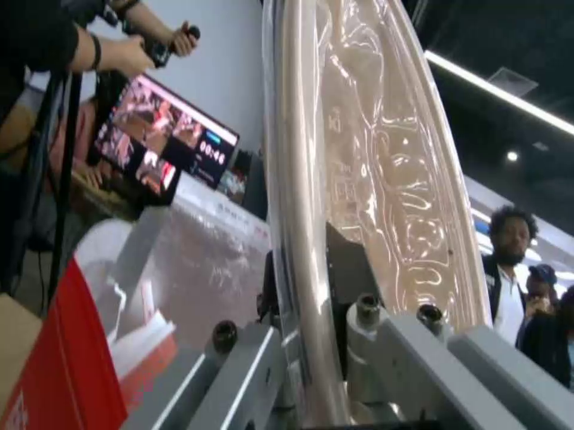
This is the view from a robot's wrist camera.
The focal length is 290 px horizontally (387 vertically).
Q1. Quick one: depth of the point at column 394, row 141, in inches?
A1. 7.1 inches

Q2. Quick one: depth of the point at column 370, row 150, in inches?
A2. 6.9 inches

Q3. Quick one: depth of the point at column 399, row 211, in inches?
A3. 6.8 inches

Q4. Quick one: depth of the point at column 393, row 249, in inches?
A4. 6.7 inches

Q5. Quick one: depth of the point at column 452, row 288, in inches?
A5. 6.6 inches

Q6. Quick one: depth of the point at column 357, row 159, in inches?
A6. 6.9 inches

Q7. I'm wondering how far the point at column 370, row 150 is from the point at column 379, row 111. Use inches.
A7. 0.8 inches

